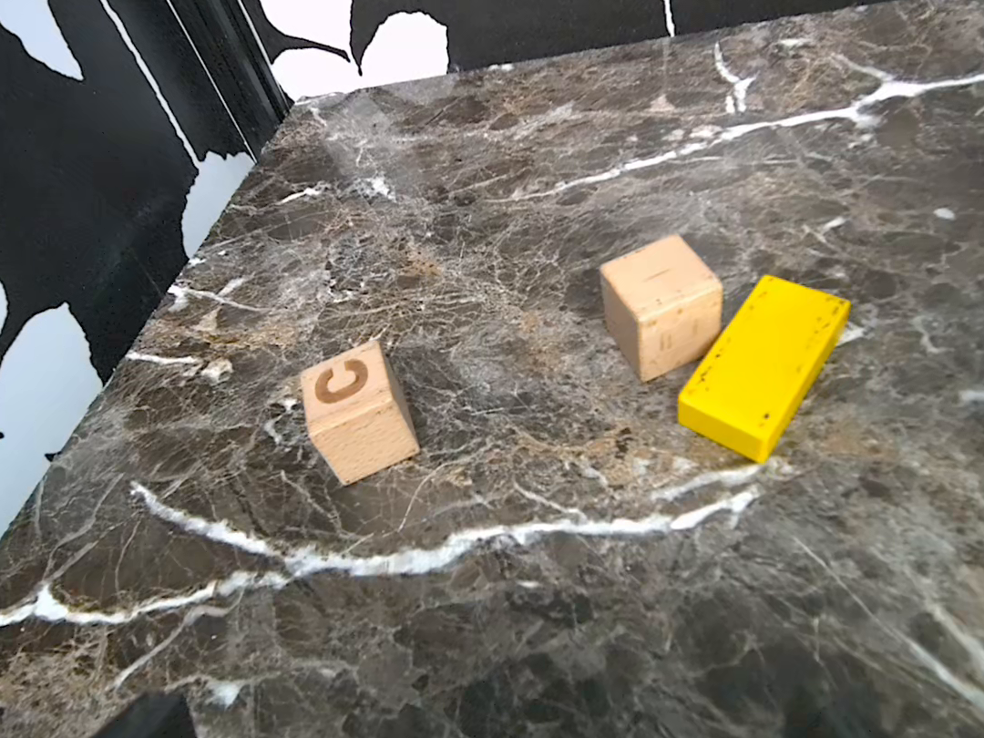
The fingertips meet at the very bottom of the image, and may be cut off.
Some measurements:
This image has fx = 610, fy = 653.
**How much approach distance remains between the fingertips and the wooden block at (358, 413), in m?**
0.106 meters

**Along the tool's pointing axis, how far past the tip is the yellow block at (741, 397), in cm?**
9.6 centimeters

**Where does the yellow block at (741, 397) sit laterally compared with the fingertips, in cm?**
7.6 centimeters right

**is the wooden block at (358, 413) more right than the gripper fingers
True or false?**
false

